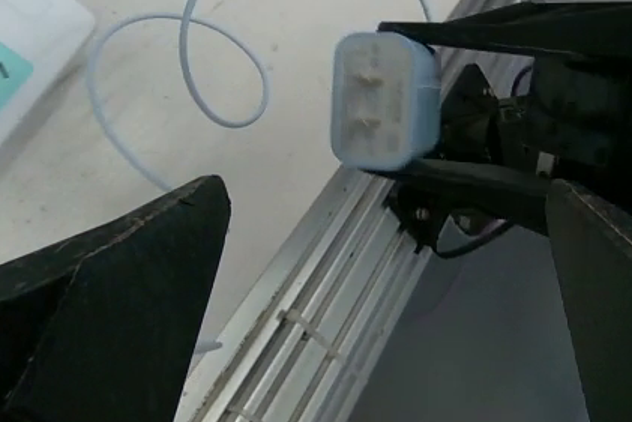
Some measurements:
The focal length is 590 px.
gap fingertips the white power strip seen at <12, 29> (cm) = 23.8
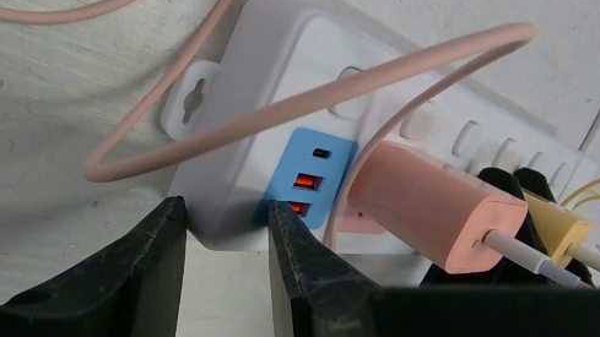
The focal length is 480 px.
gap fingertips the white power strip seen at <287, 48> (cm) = 5.2
